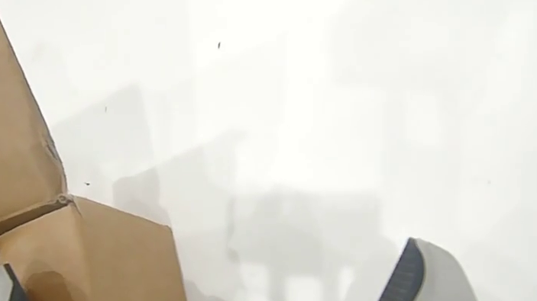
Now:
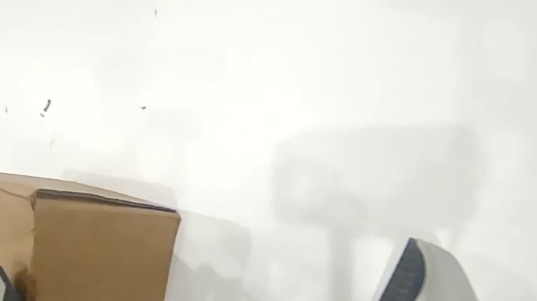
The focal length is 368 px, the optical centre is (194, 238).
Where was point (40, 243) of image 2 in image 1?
moved
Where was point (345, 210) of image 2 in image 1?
[233, 284]
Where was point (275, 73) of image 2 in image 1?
[191, 172]
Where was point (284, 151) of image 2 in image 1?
[193, 232]
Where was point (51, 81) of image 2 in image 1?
hidden
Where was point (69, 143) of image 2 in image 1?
hidden
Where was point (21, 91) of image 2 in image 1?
out of view
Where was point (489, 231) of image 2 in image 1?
out of view
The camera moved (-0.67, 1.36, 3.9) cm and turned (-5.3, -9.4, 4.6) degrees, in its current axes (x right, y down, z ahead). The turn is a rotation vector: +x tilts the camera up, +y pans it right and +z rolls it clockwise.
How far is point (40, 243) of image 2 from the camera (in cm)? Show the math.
Same point in image 1: it moved, so can't triangulate
Depth ≈ 11.1 cm
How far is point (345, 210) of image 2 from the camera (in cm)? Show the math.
Same point in image 1: (233, 284)
Lens distortion: small
Without the rotation = (233, 284) rotated by (5.3, 9.4, -4.6) degrees = (298, 245)
Disparity in x = 298 - 345 = -47 px
Pixels from centre = 298 - 194 = 104 px
Depth = (focal length · move right - pixels from centre · move ahead) / disparity = (368 · (-0.67) - 104 · 3.9) / (-47) = (-246.56 - 405.6) / (-47) = -652.16 / (-47) = 13.9 cm
